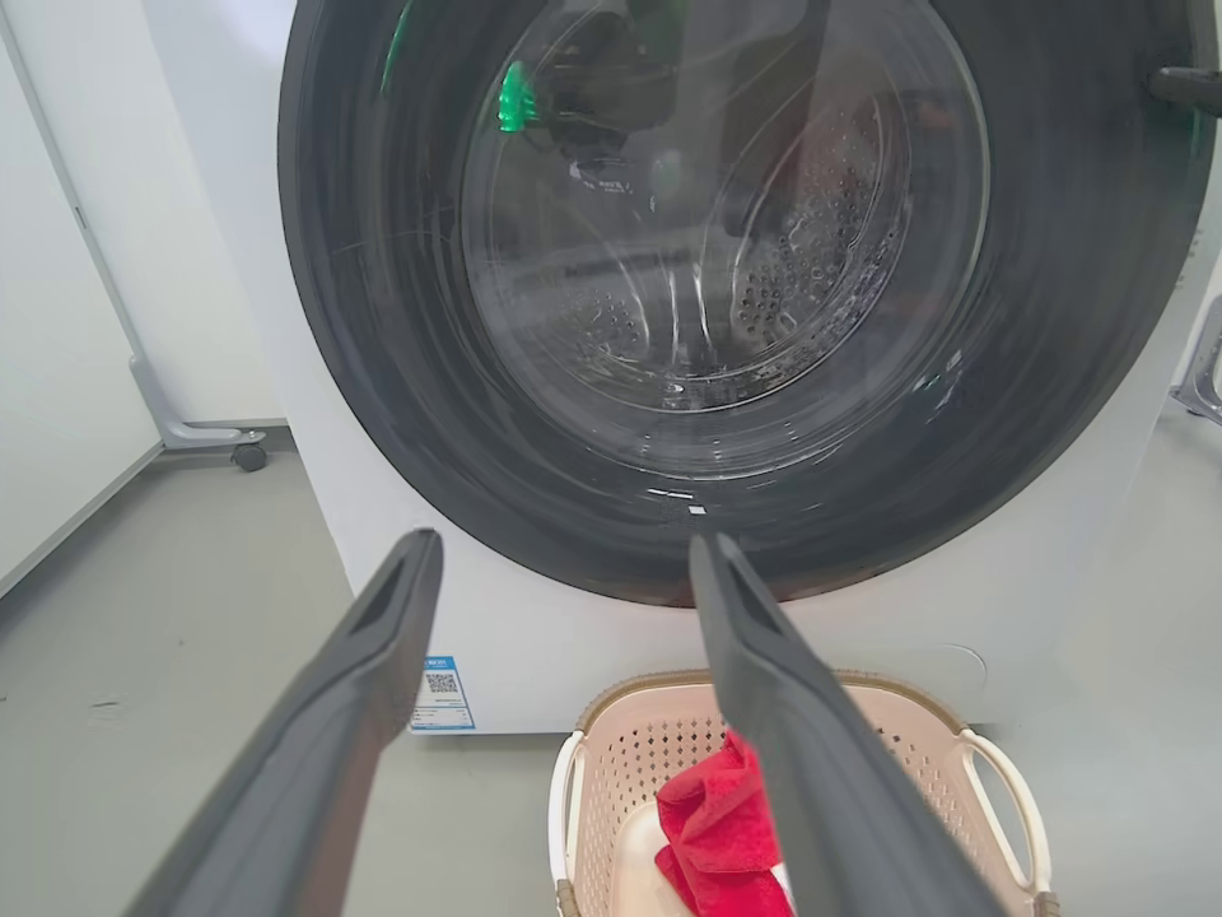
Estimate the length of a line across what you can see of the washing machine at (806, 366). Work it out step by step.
Physical size ≈ 55.3 cm
Edge pixels: (270, 366), (1175, 366)
Size in the image = 1175 - 270 = 905 px
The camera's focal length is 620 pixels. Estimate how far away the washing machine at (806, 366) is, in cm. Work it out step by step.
Distance from the camera = focal length * physical size / size in the image = 620 * 55.3 / 905 = 37.9 cm
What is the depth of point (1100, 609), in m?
0.677
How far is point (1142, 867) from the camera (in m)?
0.451
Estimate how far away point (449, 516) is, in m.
0.413
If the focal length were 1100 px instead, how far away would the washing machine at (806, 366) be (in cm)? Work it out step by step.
Distance from the camera = focal length * physical size / size in the image = 1100 * 55.3 / 905 = 67.2 cm
